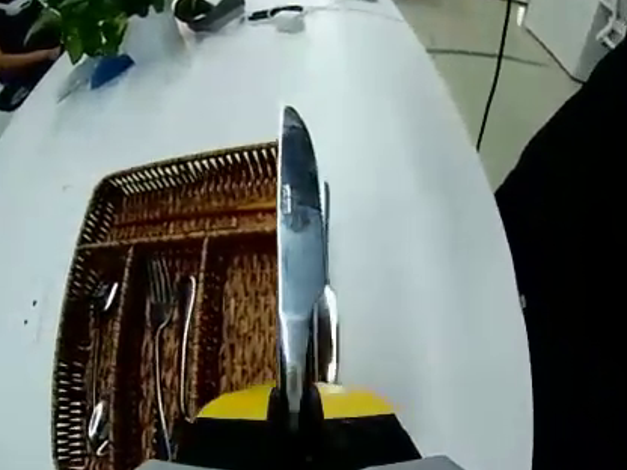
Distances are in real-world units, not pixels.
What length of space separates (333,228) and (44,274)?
0.404 metres

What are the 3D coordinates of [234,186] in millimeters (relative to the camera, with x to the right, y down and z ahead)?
(-88, -55, 346)

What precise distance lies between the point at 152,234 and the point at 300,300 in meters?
0.272

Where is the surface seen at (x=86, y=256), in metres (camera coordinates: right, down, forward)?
(-0.249, 0.021, 0.286)

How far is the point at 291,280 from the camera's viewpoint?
0.122 meters

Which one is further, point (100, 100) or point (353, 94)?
point (100, 100)

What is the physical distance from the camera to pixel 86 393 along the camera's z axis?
24.4cm

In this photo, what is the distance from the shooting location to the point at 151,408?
0.237 m

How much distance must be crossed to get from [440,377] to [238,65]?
0.534 m

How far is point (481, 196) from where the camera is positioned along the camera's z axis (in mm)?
314

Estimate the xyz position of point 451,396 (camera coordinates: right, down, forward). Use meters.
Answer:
(0.121, 0.134, 0.227)

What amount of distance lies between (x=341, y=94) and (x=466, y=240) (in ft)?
0.843

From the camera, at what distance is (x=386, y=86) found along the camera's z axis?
1.351 feet

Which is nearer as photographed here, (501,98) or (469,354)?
(469,354)

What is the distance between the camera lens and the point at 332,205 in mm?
326

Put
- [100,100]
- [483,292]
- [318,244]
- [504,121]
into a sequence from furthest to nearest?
[504,121] → [100,100] → [483,292] → [318,244]

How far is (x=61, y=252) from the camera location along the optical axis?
343 mm

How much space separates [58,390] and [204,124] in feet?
1.267

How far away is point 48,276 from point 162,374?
24.9cm

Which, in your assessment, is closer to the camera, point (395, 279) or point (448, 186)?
point (395, 279)

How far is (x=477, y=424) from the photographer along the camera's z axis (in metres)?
0.212

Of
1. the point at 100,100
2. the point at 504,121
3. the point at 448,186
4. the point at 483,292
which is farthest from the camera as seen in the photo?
the point at 504,121

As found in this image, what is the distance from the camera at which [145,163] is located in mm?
394
